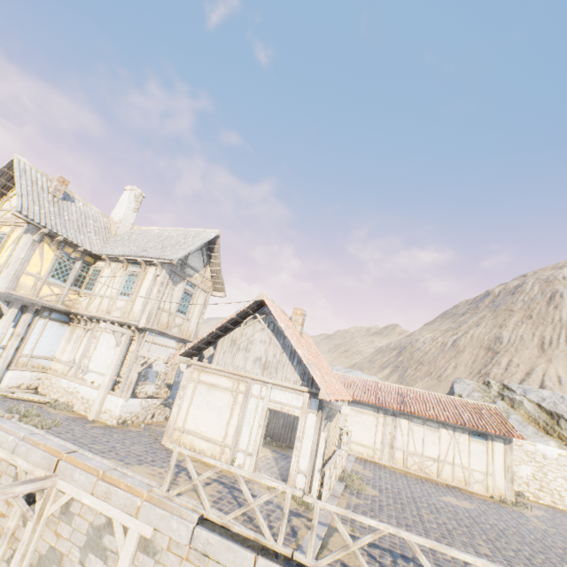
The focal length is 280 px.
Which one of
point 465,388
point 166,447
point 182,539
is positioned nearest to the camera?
point 182,539

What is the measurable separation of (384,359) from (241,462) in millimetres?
70143

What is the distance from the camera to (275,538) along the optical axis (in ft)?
20.2

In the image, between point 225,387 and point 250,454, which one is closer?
point 250,454

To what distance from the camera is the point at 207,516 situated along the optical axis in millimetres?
6078

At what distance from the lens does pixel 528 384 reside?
38719 millimetres

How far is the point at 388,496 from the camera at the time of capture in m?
10.6

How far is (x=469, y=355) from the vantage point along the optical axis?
5334cm

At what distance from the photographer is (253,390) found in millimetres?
10281

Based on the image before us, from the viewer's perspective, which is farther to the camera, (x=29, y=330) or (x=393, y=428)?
(x=393, y=428)

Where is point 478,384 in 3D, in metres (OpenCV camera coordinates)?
(18.60, 9.58, 27.00)

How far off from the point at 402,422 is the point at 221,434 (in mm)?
11332

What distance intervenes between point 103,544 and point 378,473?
1178cm

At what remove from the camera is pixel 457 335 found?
207ft

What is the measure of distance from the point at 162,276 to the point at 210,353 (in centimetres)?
450

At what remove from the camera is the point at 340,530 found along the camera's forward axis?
5.35 metres

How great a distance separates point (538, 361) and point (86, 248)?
58.9 metres

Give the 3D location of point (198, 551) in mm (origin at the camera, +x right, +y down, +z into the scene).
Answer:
(-1702, 5391, 5703)

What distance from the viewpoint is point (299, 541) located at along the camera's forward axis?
6.25 meters

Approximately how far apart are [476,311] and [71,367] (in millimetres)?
87810

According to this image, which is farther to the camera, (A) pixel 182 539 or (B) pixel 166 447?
(B) pixel 166 447

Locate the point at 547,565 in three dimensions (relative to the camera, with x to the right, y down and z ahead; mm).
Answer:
(7398, 7920, 7957)

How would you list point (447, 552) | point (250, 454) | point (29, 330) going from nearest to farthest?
1. point (447, 552)
2. point (250, 454)
3. point (29, 330)
